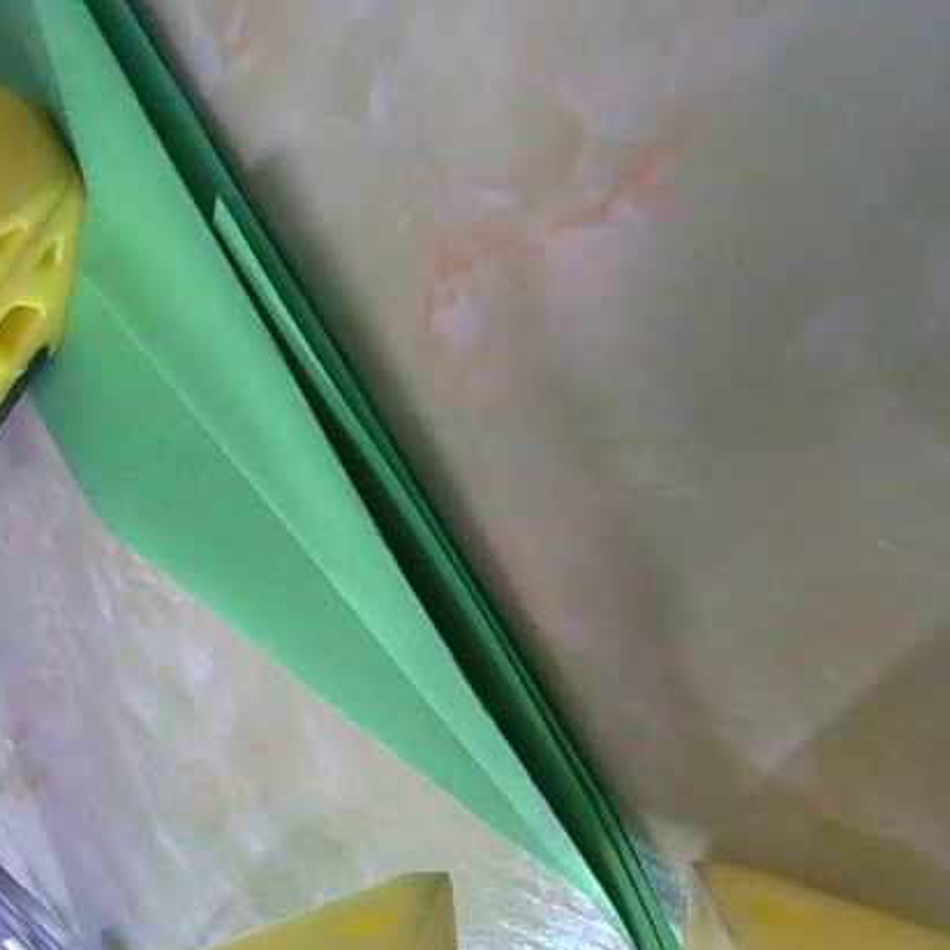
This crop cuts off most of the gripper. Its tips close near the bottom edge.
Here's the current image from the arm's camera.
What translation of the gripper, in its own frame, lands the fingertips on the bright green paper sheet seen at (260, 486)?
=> 42 millimeters to the left, 29 millimeters up, 47 millimeters forward
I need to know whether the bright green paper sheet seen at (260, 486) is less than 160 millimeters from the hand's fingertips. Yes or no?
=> yes
